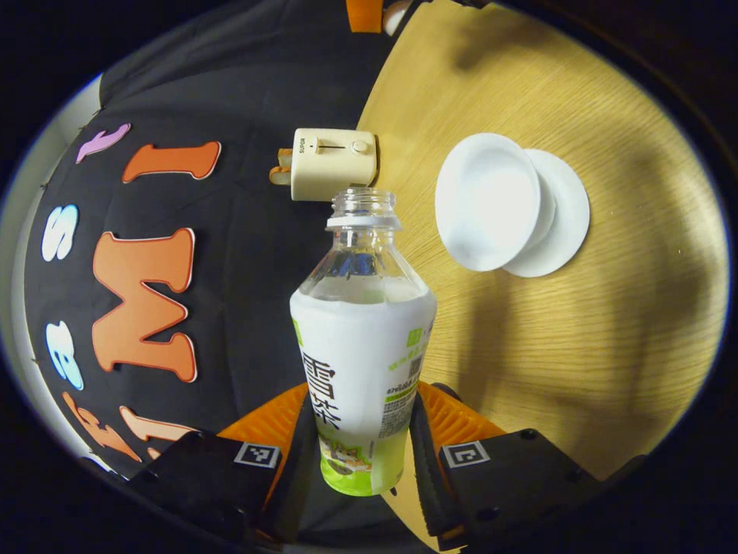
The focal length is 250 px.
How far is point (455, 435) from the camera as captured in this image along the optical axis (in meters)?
0.077

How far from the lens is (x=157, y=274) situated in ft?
1.296

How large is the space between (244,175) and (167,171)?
0.199 metres

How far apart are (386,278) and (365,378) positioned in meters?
0.040

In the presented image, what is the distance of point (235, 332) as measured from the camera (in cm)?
45.3

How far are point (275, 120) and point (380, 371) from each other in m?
0.636

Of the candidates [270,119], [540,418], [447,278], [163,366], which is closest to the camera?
[540,418]

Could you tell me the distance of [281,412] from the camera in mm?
94

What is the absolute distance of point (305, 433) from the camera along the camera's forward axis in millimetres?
82

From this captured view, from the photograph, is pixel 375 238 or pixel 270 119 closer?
pixel 375 238

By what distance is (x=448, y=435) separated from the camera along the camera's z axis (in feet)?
0.253

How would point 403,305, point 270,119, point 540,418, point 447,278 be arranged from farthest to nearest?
point 270,119
point 447,278
point 540,418
point 403,305

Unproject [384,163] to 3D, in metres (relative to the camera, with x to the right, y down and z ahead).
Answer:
(0.030, -0.229, 0.395)

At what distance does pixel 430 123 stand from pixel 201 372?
652 mm

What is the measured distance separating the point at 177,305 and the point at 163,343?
10.7cm

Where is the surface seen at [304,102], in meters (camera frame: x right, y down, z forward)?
(-0.158, -0.511, 0.465)

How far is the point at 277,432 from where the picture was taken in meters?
0.078

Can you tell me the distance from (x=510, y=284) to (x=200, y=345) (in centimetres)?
55.6

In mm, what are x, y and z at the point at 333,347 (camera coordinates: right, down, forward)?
(-12, 26, 77)

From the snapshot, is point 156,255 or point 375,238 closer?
point 375,238

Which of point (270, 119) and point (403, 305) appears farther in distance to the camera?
point (270, 119)

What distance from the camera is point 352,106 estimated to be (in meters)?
0.528

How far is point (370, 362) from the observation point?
77 millimetres
